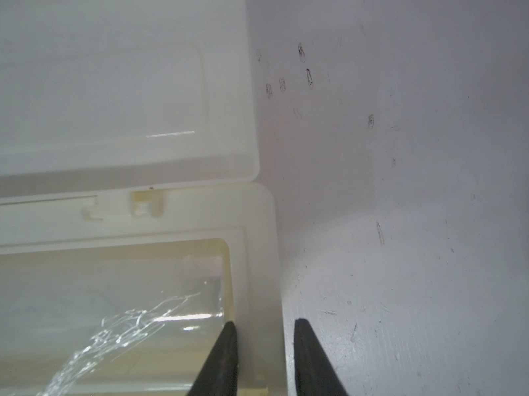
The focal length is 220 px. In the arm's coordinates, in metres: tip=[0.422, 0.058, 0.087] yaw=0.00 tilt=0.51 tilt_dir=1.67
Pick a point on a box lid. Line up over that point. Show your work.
Box lid: pixel (17, 113)
Where the gripper would land: (255, 331)
Gap right in the picture ≈ -0.118 m
Gap up in the picture ≈ 0.091 m
Picture right, in the arm's axes = (cos(yaw), sin(yaw)) = (cos(0.00), sin(0.00)) = (1.000, 0.000)
Picture up, in the arm's axes = (-sin(yaw), cos(yaw)) = (0.000, 1.000)
Move = gap right · picture right + gap up · picture up = -0.118 · (1.000, 0.000) + 0.091 · (0.000, 1.000) = (-0.118, 0.091) m
Goal = tip + move = (0.422, 0.058) + (-0.118, 0.091) = (0.304, 0.149) m
Distance to move = √((-0.118)² + 0.091²) = 0.149 m
Already lined up (within 0.02 m)? 0.149 ≥ 0.02, so no
